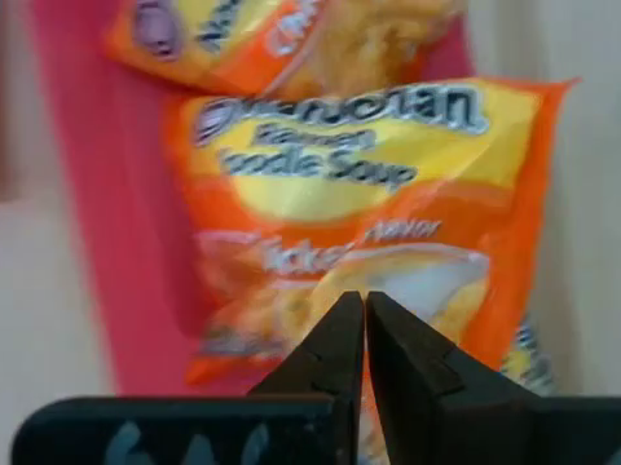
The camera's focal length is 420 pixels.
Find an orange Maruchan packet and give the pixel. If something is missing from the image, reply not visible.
(362, 193)
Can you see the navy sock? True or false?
false
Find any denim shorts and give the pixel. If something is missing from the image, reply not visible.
not visible
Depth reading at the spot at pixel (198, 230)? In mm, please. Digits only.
142
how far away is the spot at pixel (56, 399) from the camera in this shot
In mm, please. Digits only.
168
